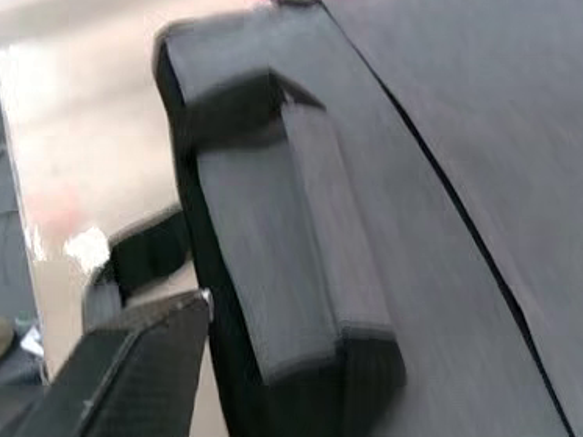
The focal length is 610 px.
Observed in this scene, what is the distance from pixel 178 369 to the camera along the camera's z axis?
90mm

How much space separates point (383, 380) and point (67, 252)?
18.7cm

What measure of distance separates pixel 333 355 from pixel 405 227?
2.32 inches

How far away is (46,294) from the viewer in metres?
0.285

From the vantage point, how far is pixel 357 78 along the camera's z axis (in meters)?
0.274

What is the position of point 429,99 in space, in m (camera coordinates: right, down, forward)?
(0.058, -0.050, 0.256)

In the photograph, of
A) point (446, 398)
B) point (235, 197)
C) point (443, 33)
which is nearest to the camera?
point (446, 398)

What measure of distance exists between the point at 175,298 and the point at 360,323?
0.082 meters

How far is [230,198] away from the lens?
0.225 m

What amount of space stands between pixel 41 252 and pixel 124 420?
256mm

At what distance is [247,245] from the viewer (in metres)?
0.208

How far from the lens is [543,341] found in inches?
6.76

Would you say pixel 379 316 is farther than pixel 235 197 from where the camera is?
No

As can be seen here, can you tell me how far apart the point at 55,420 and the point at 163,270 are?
0.701ft

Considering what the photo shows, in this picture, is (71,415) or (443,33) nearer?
(71,415)

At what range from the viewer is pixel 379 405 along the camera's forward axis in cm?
16.7

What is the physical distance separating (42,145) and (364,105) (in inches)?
7.87

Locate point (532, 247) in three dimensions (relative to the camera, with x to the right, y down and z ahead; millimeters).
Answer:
(80, 9, 195)

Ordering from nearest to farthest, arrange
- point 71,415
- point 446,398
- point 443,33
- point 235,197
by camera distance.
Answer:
point 71,415 < point 446,398 < point 235,197 < point 443,33

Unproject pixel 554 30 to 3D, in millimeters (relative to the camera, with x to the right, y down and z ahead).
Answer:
(126, -91, 285)

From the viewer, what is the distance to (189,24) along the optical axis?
33.8 centimetres

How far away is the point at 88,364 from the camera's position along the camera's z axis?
7.3 cm

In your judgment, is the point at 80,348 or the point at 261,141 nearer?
the point at 80,348
